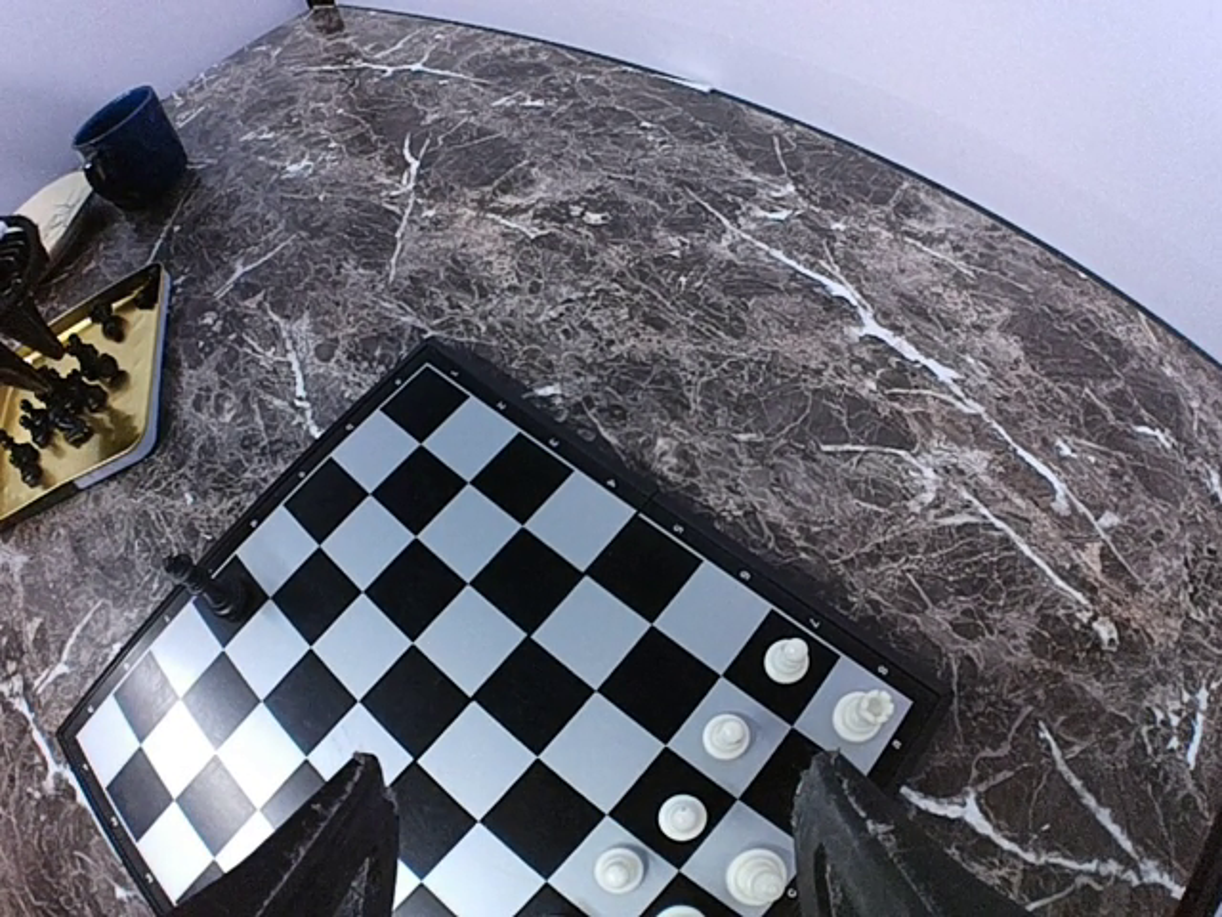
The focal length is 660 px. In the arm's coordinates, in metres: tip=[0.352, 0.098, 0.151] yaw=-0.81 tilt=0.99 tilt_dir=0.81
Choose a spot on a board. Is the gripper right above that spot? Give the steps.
Board: at (489, 612)
Spot straight below the gripper: (626, 804)
Offset right in the image: about -0.051 m
Offset up in the image: about 0.071 m
Image right, in the arm's axes = (cos(yaw), sin(yaw)) = (cos(-0.81), sin(-0.81)) = (0.689, -0.724)
Image up, in the arm's axes = (-sin(yaw), cos(yaw)) = (0.724, 0.689)
Move = offset right * image right + offset up * image up = -0.051 * (0.689, -0.724) + 0.071 * (0.724, 0.689) = (0.016, 0.086) m
Target = tip + move = (0.352, 0.098) + (0.016, 0.086) = (0.368, 0.184) m
Length of the move = sqrt(0.016^2 + 0.086^2) = 0.087 m
Lined up (within 0.02 m)? 0.087 >= 0.02, so no
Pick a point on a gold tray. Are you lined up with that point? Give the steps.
Gold tray: at (125, 428)
Spot straight below the gripper: (626, 804)
Offset right in the image: about -0.302 m
Offset up in the image: about 0.184 m
Image right, in the arm's axes = (cos(yaw), sin(yaw)) = (cos(-0.81), sin(-0.81)) = (0.689, -0.724)
Image up, in the arm's axes = (-sin(yaw), cos(yaw)) = (0.724, 0.689)
Move = offset right * image right + offset up * image up = -0.302 * (0.689, -0.724) + 0.184 * (0.724, 0.689) = (-0.075, 0.345) m
Target = tip + move = (0.352, 0.098) + (-0.075, 0.345) = (0.277, 0.443) m
Length of the move = sqrt((-0.075)^2 + 0.345^2) = 0.353 m
Lined up (within 0.02 m)? 0.353 >= 0.02, so no
